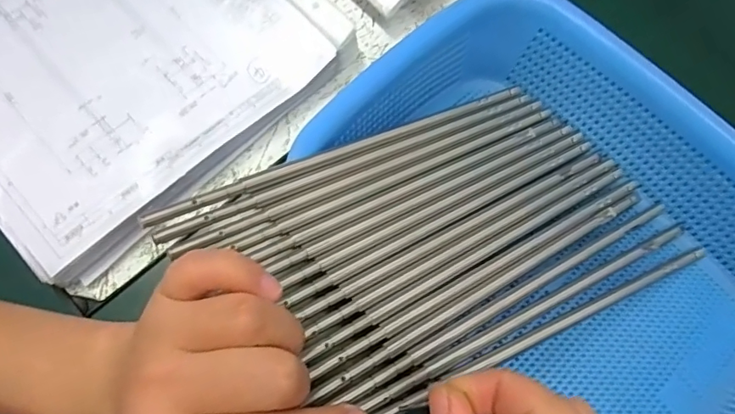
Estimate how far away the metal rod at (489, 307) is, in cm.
26.6
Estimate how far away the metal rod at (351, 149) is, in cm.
27.7
